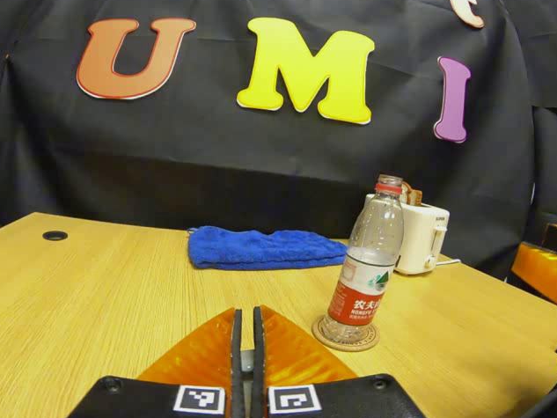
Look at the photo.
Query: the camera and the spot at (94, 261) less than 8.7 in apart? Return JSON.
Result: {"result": false}
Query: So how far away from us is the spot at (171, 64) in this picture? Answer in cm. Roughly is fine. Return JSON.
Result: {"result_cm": 56}
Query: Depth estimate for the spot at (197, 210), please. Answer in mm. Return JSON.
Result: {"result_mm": 624}
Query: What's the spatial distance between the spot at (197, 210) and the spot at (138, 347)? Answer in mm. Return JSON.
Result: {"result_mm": 427}
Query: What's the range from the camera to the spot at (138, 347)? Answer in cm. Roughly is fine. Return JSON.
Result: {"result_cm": 23}
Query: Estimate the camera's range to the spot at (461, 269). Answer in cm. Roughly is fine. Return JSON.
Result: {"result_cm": 58}
